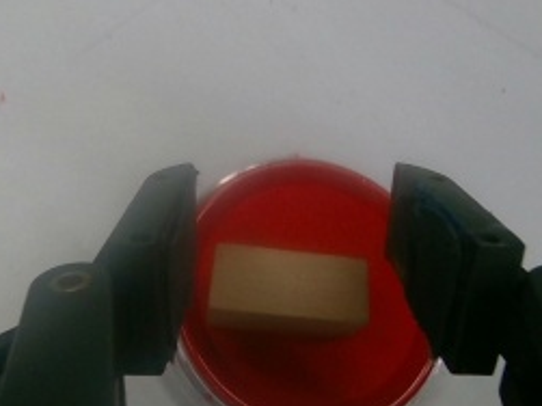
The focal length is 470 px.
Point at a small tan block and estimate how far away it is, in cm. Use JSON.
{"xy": [290, 288], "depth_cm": 8.7}
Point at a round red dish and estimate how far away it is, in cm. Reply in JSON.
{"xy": [296, 383], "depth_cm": 11.6}
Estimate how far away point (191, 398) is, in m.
0.125
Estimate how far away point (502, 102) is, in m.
0.186
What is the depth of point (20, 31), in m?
0.170
